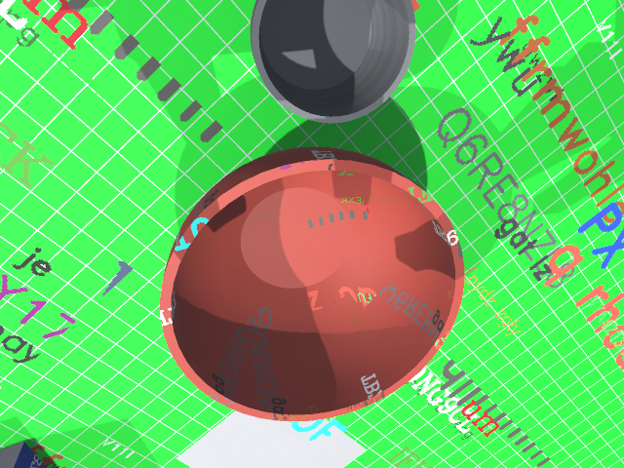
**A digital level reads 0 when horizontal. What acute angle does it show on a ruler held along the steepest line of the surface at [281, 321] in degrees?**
49

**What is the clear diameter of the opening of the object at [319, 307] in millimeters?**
80

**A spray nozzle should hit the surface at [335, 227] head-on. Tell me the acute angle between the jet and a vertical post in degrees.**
0

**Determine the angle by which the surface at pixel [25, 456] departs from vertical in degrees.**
0

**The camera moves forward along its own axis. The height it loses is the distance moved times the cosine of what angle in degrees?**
28

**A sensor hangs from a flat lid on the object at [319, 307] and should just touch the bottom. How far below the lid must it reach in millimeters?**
42

